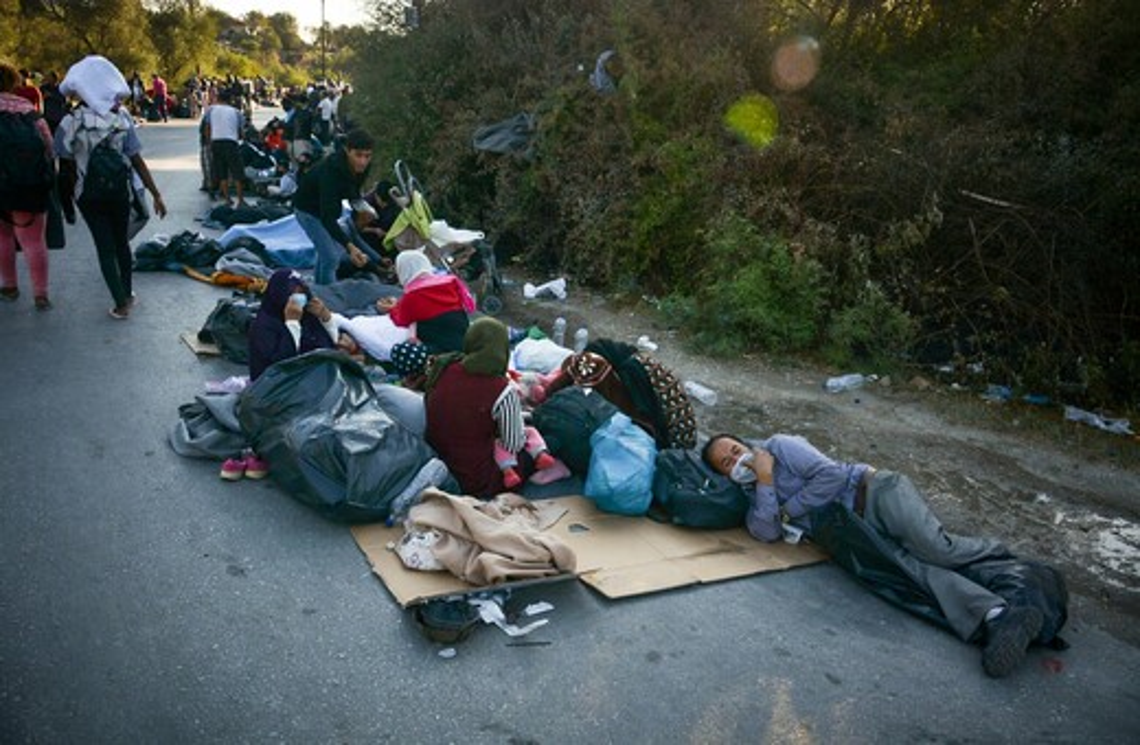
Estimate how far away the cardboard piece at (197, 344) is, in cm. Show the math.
Edge pixels: (180, 333), (218, 356)
Physical span ≈ 35.8 cm
Apparent span = √((218 − 180)² + (356 − 333)²) = 44 px
Focal length ≈ 810 px
Depth = focal length × physical span / apparent span = 810 × 35.8 / 44 = 659.0 cm
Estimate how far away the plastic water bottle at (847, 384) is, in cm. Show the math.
Edge pixels: (824, 386), (865, 379)
Physical span ≈ 35.7 cm
Apparent span = √((865 − 824)² + (386 − 379)²) = 42 px
Depth = focal length × physical span / apparent span = 810 × 35.7 / 42 = 688.5 cm
